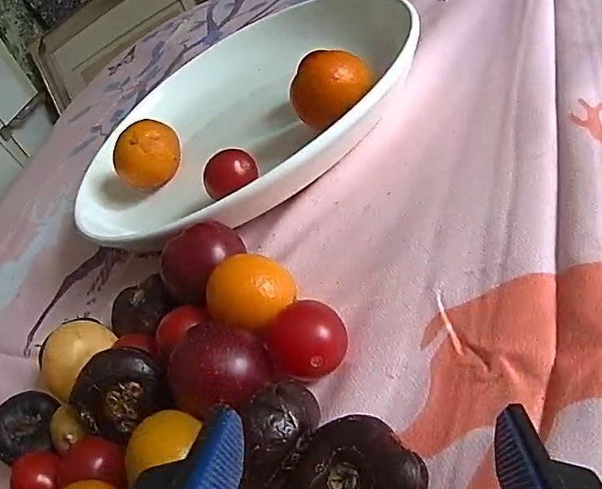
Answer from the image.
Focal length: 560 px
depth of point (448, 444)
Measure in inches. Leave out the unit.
6.1
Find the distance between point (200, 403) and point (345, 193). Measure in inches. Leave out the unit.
5.3
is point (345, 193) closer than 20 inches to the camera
yep
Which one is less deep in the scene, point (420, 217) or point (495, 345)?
point (495, 345)
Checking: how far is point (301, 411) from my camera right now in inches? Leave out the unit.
6.6
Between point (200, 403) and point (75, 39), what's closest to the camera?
point (200, 403)
